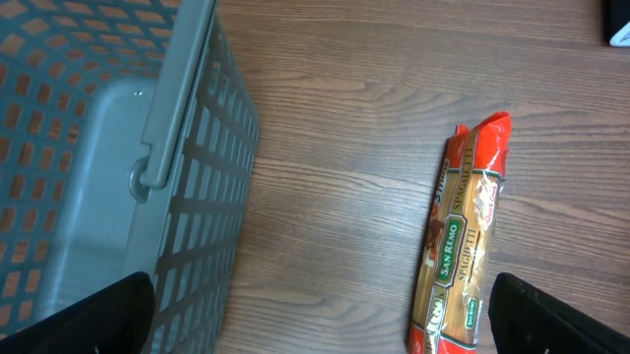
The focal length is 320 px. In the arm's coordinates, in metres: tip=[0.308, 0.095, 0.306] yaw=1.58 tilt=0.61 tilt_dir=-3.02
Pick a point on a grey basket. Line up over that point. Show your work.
Grey basket: pixel (130, 126)
Going straight down, the gripper lands at: (334, 242)
Error right in the picture ≈ -0.285 m
Error up in the picture ≈ 0.154 m
Picture right, in the arm's axes = (cos(yaw), sin(yaw)) = (cos(1.58), sin(1.58)) = (-0.009, 1.000)
Picture up, in the arm's axes = (-sin(yaw), cos(yaw)) = (-1.000, -0.009)
Move = error right * picture right + error up * picture up = -0.285 * (-0.009, 1.000) + 0.154 * (-1.000, -0.009) = (-0.151, -0.286) m
Goal = tip + move = (0.308, 0.095) + (-0.151, -0.286) = (0.157, -0.191) m
Distance to move = sqrt((-0.151)^2 + (-0.286)^2) = 0.323 m
Lined up to begin with (within 0.02 m)? 0.323 >= 0.02, so no
